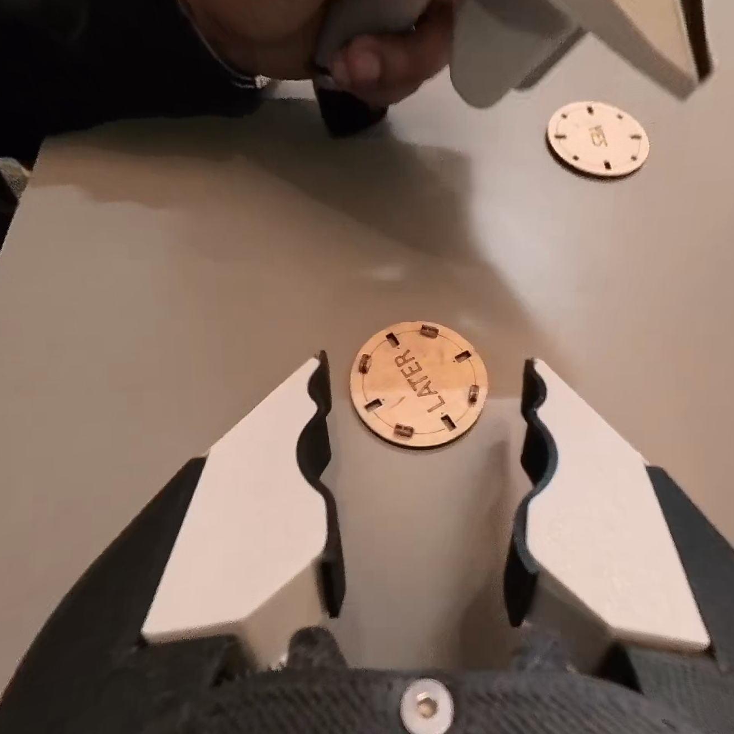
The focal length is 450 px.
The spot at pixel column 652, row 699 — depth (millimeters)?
I'd say 47 mm.
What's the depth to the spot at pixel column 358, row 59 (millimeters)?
Maybe 179 mm.
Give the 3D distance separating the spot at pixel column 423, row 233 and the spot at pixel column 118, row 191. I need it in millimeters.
I'd say 138 mm.
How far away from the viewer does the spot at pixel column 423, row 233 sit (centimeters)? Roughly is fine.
Maybe 21 cm.
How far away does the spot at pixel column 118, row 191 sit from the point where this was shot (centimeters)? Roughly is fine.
The camera is 23 cm from the spot at pixel column 118, row 191.
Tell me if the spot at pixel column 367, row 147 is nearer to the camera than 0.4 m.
Yes.
